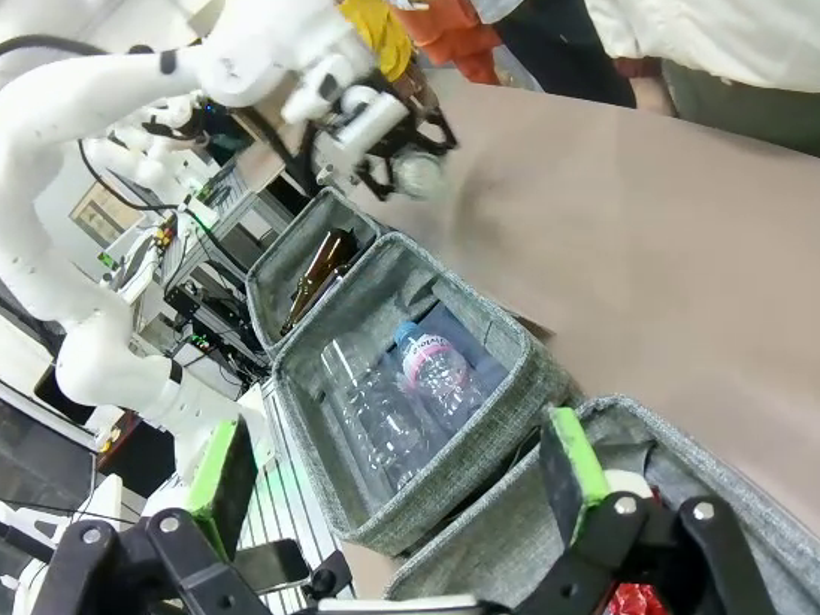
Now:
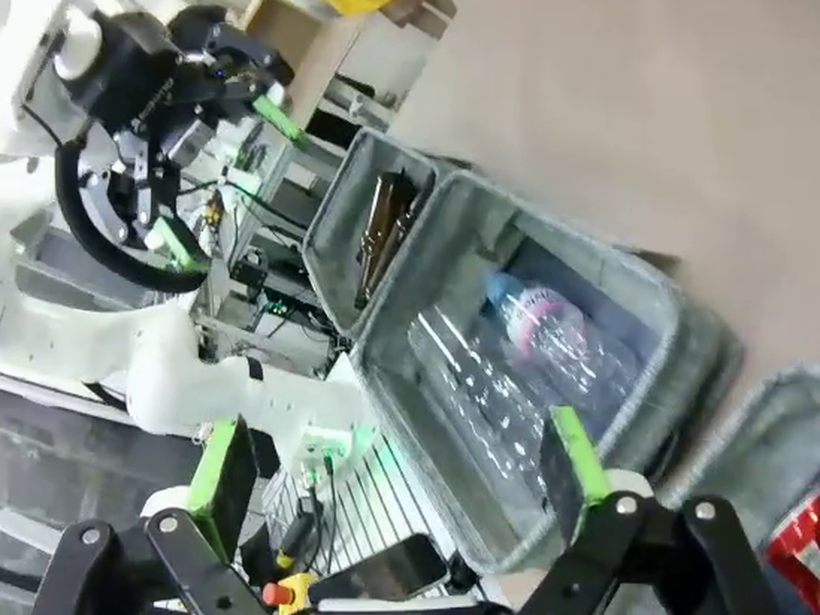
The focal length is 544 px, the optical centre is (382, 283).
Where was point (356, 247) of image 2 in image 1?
[293, 286]
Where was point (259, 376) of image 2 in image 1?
[177, 380]
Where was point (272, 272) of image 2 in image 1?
[204, 306]
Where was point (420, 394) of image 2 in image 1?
[320, 411]
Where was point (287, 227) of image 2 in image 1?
[230, 267]
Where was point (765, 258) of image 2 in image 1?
[621, 340]
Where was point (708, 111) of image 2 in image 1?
[607, 226]
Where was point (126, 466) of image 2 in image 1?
[15, 456]
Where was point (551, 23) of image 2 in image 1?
[507, 136]
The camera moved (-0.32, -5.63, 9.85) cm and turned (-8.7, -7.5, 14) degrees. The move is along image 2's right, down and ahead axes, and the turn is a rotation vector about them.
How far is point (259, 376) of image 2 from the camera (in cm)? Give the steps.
Match in image 1: (177, 380)
Lens distortion: too large to triangulate
Estimated depth: about 86.4 cm
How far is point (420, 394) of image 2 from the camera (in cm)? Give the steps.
Match in image 1: (320, 411)
Lens distortion: small
With the camera's turn undone = (320, 411) rotated by (8.7, 7.5, -14) degrees = (414, 329)
Shift in y = 329 - 394 = -65 px
Pixels from centre = 329 - 283 = 46 px
Depth = (focal length * move down - pixels from centre * move ahead) / shift = (544 * (-5.63) - 46 * 9.85) / (-65) = (-3062.72 - 453.1) / (-65) = -3515.82 / (-65) = 54.1 cm
